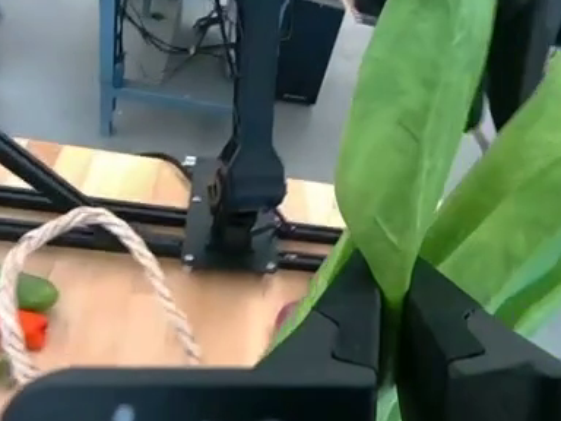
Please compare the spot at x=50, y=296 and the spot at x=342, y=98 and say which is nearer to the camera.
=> the spot at x=50, y=296
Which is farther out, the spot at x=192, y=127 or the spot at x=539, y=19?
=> the spot at x=192, y=127
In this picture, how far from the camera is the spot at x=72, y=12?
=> 9.0 feet
